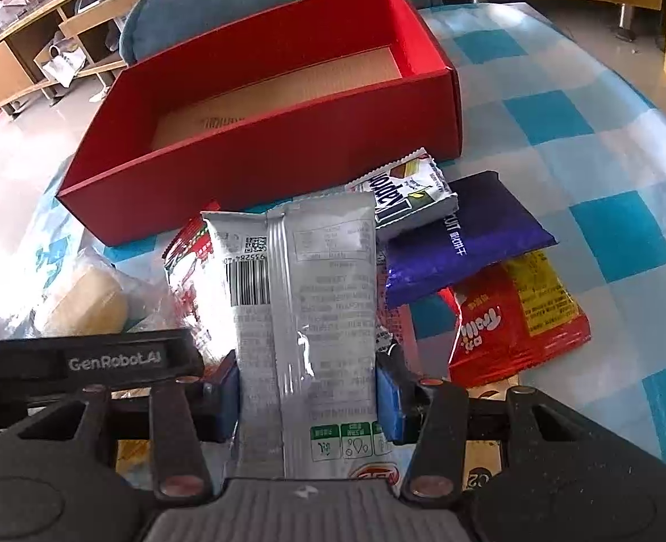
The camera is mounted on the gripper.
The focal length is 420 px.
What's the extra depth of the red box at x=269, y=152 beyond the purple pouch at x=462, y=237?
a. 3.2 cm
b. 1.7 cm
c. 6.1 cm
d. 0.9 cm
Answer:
c.
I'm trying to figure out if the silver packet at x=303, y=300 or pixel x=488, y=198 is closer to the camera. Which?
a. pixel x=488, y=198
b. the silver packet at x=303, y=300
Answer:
b.
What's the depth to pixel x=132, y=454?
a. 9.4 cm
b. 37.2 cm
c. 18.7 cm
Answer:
c.
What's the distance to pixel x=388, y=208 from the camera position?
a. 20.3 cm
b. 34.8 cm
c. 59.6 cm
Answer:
a.
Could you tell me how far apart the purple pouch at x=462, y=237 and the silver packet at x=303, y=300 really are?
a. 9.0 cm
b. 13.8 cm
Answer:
a.
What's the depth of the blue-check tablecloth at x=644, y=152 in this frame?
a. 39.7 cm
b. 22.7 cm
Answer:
b.
